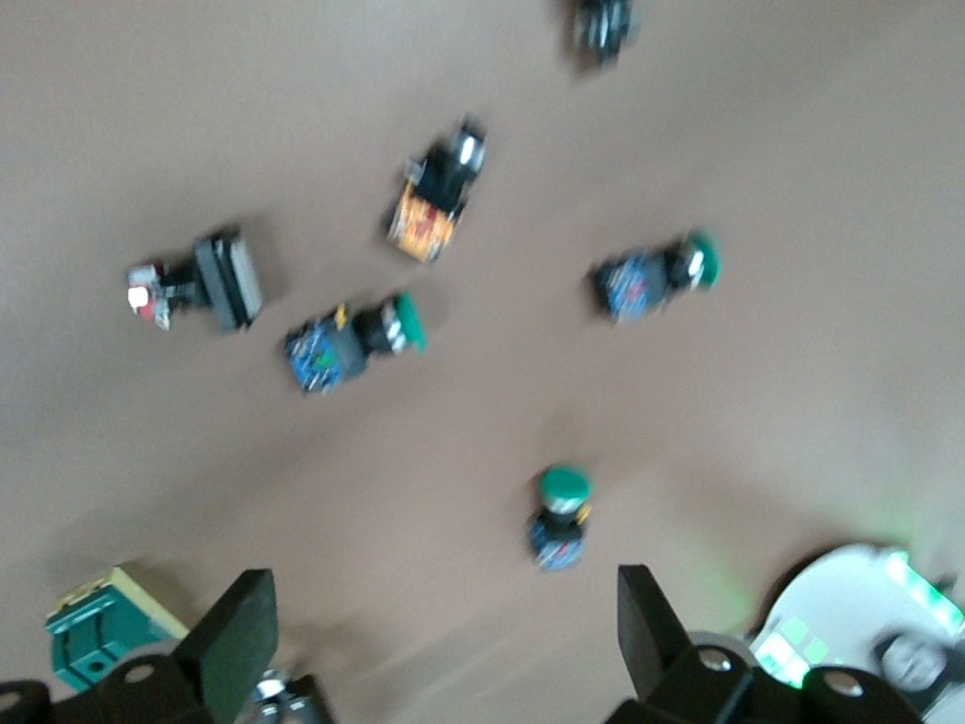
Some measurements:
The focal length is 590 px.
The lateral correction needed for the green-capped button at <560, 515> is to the right.
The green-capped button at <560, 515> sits 17.3 inches from the camera.
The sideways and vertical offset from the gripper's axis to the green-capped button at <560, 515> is 2.7 inches right and 3.3 inches down.
